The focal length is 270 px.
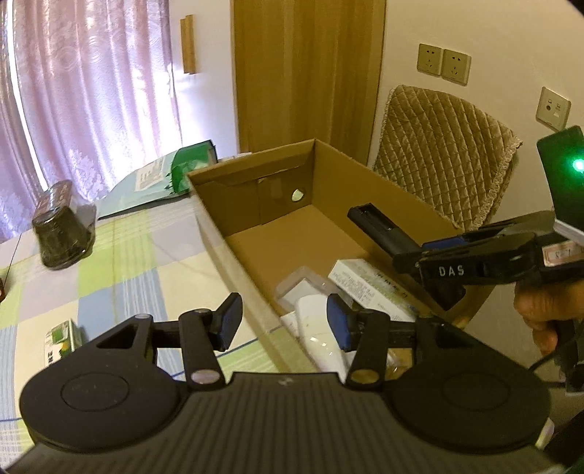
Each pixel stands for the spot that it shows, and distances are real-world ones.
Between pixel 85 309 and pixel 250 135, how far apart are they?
1.747 feet

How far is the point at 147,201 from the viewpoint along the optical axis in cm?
47.5

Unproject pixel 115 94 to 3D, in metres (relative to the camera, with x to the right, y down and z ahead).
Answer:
(-0.815, -0.660, 0.984)

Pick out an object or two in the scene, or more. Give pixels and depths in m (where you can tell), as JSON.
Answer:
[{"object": "white case", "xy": [316, 328], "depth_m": 0.256}, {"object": "small green box", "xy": [60, 343]}, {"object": "checked counter", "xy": [120, 255], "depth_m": 0.388}, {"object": "dark tub", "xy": [60, 235], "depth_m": 0.346}, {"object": "white carton", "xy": [365, 281], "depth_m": 0.284}, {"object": "clear pack", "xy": [298, 288]}]

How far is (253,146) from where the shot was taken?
0.67 metres

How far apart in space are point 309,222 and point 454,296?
28.8cm

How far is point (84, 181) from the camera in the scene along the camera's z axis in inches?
43.68

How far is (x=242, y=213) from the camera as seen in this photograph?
1.363 feet

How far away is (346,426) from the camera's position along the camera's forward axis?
0.04 metres

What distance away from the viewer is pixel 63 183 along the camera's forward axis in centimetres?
40.6

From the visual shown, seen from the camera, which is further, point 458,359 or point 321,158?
point 321,158

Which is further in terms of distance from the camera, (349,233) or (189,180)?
(349,233)

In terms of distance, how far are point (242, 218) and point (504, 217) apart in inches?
26.45

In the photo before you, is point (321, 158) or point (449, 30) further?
point (449, 30)

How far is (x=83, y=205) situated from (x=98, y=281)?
0.631ft

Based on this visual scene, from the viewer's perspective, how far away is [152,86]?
1.06m

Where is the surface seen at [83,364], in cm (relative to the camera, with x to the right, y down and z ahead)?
(-5.5, 3.6, 5.2)

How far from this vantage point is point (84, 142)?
102.5cm
